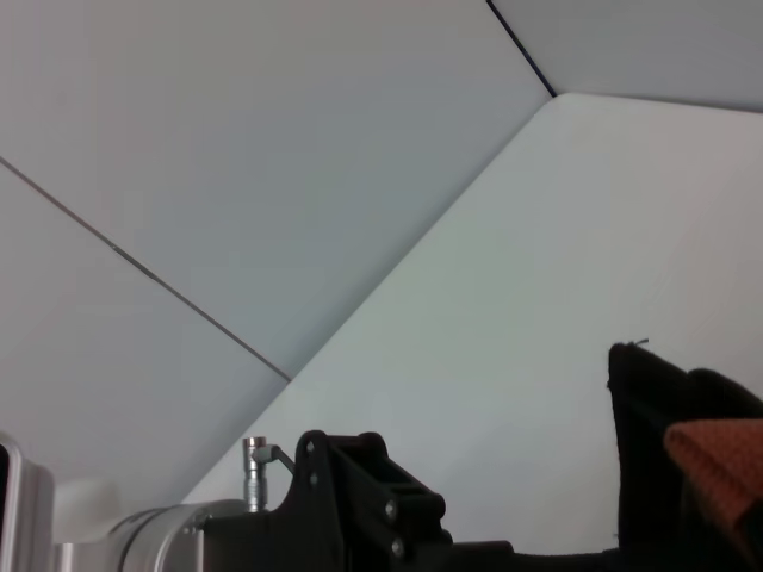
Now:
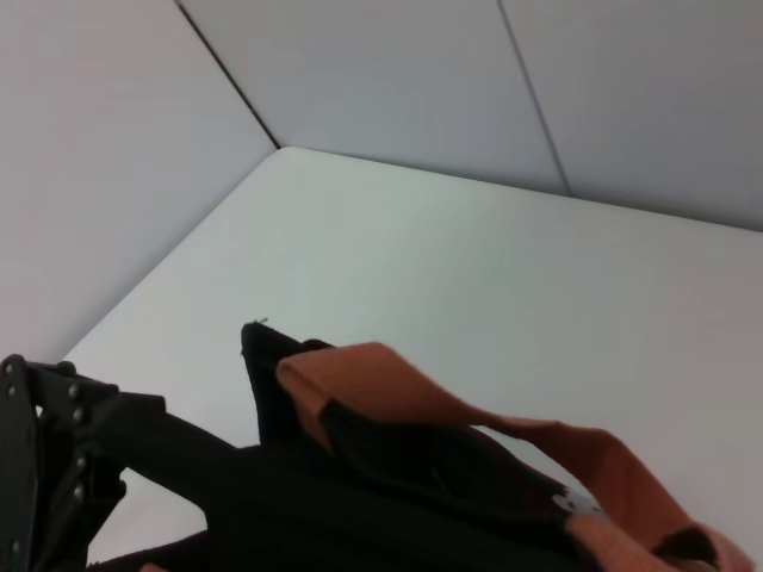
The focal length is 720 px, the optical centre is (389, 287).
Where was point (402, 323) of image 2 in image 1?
[744, 309]
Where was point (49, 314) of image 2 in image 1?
[326, 277]
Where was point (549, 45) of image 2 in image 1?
out of view
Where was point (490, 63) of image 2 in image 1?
out of view
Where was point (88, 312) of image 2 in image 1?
[362, 275]
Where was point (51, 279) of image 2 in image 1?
[327, 242]
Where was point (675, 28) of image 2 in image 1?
out of view
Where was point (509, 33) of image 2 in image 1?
out of view
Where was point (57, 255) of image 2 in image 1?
[332, 218]
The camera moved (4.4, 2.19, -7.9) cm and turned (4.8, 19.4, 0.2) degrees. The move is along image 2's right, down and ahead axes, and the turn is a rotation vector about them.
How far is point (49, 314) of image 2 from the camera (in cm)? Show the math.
Same point in image 1: (326, 277)
Lens distortion: small
Without the rotation = (326, 277) rotated by (-4.8, -19.4, -0.2) degrees = (62, 341)
Disparity in y = 341 - 314 = 27 px
Pixels from centre = 341 - 287 = 54 px
Depth = (focal length * move down - pixels from centre * move ahead) / disparity = (720 * 2.19 - 54 * (-7.9)) / 27 = (1576.8 - (-426.6)) / 27 = 2003.4 / 27 = 74.2 cm
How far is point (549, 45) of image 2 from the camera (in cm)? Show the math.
Same point in image 1: out of view, so can't triangulate
Estimated depth ~ 42.3 cm
